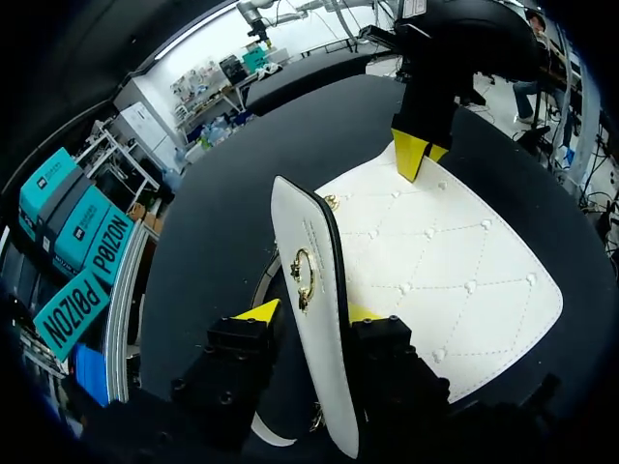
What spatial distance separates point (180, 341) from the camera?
0.211 metres

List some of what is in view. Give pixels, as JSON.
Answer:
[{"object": "gold ring clasp", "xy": [303, 278]}]

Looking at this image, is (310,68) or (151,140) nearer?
(310,68)

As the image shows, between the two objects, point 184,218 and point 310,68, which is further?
point 310,68

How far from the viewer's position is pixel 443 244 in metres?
0.118

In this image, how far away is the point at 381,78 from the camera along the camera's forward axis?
436 mm

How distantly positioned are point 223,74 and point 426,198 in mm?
4801

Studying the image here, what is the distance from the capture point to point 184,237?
1.163ft

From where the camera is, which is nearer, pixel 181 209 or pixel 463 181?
pixel 463 181

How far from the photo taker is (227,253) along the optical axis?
0.877 ft

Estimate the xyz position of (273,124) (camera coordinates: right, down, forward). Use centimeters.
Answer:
(-9.8, -29.0, 50.0)

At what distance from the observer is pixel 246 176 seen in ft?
1.226

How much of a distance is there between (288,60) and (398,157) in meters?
4.478

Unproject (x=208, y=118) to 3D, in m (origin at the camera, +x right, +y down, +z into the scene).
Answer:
(-2.159, -2.401, 3.530)

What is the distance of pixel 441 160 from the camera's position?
206 millimetres

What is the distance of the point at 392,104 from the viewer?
0.325 m

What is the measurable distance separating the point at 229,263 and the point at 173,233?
246 millimetres

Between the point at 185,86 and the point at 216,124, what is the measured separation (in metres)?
1.450
